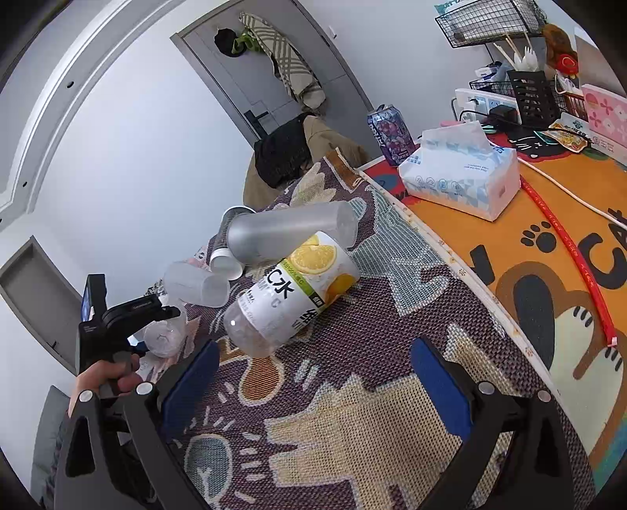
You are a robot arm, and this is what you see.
### At what distance from the camera does point 344,285 appear?
222 mm

### Judge whether point 284,293 lies more than 100 mm away from the camera. Answer yes or no.
Yes

### Straight-line distance, point 353,423 to point 518,310?
150 mm

### How far apart are point 284,293 and point 392,405 in real space, point to point?
126 mm

